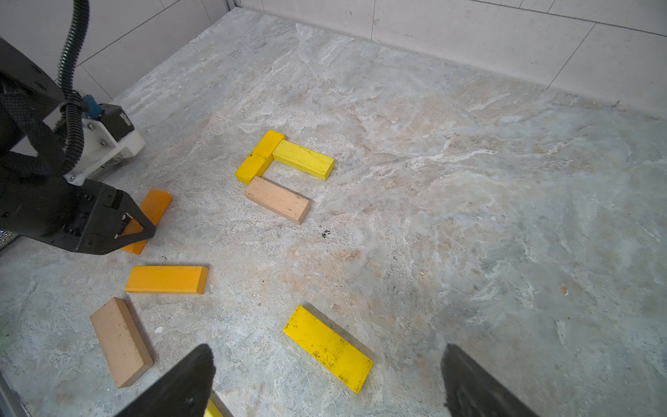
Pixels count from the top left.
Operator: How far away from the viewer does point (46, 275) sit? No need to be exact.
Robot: 319 mm
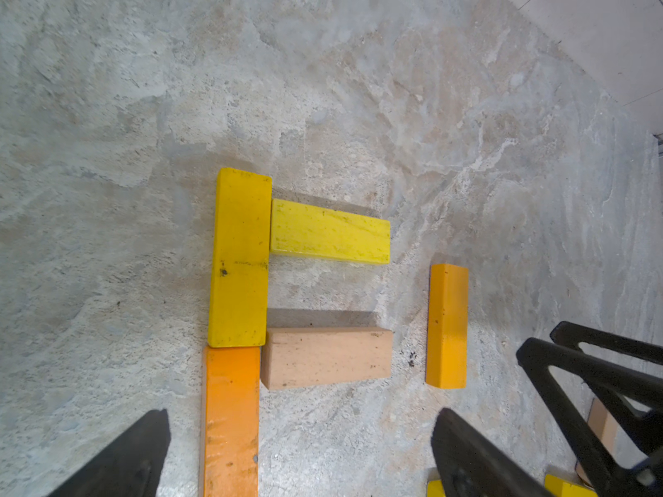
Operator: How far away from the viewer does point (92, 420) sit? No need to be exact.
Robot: 112 mm
